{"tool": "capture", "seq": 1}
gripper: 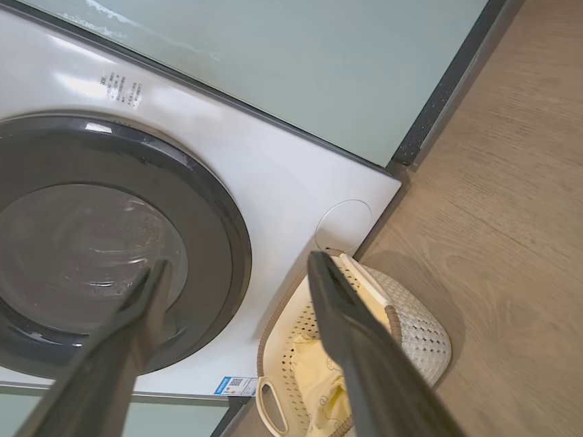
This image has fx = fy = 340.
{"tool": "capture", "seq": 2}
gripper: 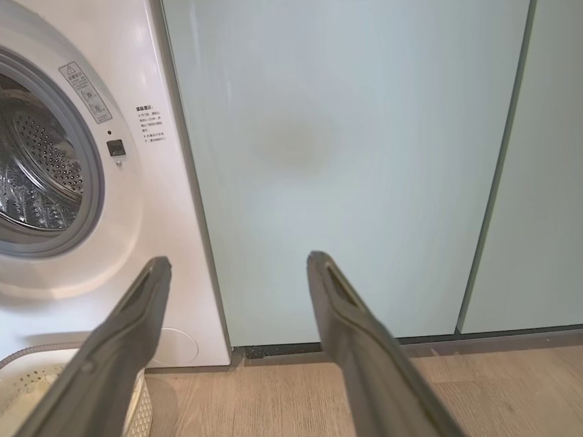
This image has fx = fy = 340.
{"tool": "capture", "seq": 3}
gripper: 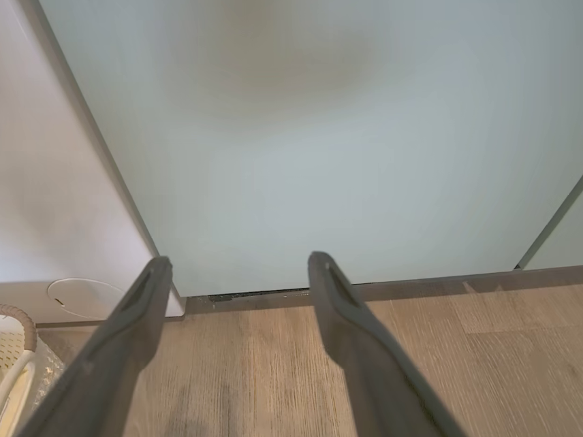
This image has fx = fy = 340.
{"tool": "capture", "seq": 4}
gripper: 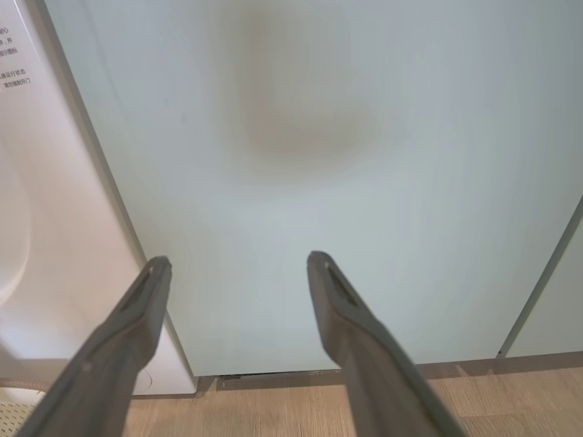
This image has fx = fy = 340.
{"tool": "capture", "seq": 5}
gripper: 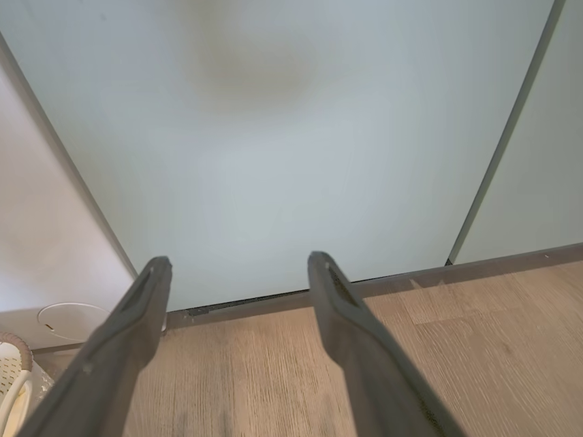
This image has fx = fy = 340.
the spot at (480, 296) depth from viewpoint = 57.2 cm
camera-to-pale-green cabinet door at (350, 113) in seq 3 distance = 25.1 cm
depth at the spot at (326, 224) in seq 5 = 39.6 cm
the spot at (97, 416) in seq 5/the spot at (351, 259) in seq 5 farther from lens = the spot at (351, 259) in seq 5
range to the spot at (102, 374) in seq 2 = 6.5 cm
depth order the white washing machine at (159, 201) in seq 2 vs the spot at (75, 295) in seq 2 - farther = the spot at (75, 295) in seq 2
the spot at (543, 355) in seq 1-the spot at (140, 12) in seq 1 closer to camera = the spot at (140, 12) in seq 1
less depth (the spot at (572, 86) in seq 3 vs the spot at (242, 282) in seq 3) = the spot at (572, 86) in seq 3
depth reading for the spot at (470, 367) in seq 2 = 68.8 cm
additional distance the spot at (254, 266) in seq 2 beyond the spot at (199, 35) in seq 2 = 16.5 cm
